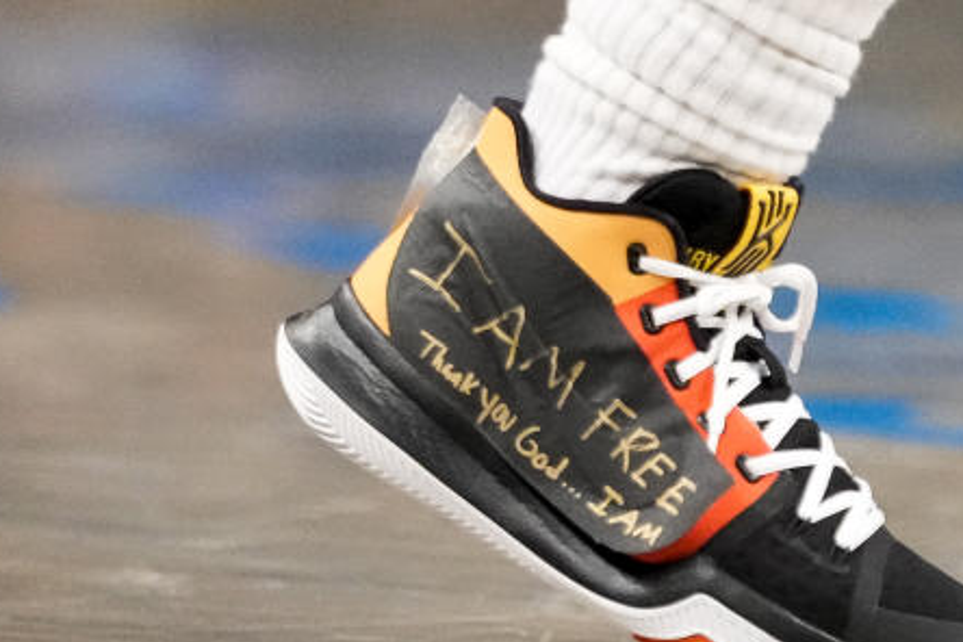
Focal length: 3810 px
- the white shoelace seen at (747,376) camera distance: 1.34 meters
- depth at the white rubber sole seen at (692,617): 1.33 meters
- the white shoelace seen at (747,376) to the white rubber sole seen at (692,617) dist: 0.09 meters
